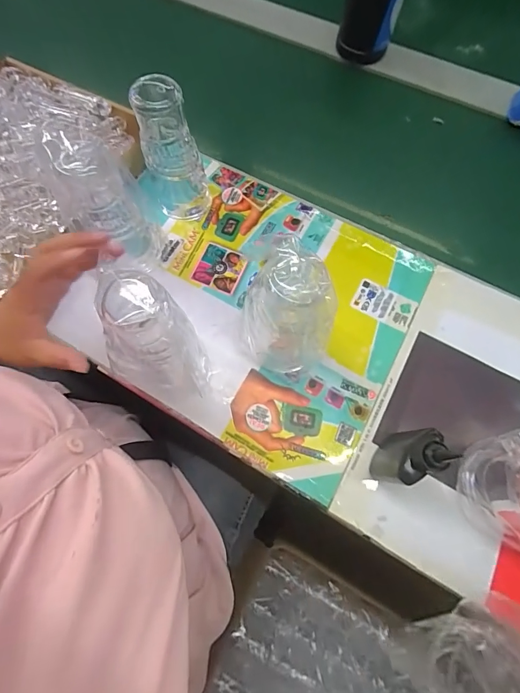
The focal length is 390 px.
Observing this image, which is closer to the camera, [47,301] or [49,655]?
[49,655]

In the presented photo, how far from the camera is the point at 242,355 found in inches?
18.73

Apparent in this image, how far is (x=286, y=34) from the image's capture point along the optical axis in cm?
73.7

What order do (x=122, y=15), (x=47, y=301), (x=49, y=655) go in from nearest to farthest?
(x=49, y=655) → (x=47, y=301) → (x=122, y=15)

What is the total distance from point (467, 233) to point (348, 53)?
1.351 ft

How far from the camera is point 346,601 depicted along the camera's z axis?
901mm

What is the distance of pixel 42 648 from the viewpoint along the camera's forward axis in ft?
0.659

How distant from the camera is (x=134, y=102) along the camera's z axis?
14.42 inches

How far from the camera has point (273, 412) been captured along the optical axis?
1.513 feet

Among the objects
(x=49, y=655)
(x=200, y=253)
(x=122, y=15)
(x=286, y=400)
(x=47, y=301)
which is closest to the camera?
(x=49, y=655)

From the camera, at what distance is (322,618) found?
89.2 centimetres

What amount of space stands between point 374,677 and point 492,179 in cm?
97.6

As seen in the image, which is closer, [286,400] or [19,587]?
[19,587]

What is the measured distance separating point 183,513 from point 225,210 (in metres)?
0.401

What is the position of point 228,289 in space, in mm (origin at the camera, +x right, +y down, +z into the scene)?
(-42, -78, 503)

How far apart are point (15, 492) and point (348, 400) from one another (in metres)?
0.337

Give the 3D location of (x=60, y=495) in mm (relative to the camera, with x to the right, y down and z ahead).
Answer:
(-131, 94, 263)

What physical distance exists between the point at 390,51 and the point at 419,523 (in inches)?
29.14

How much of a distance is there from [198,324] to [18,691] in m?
0.353

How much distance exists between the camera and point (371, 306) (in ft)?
1.638

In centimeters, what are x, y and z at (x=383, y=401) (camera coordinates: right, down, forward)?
(14.1, 5.8, 47.0)

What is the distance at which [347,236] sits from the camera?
528 mm

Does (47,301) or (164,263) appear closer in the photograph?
(47,301)
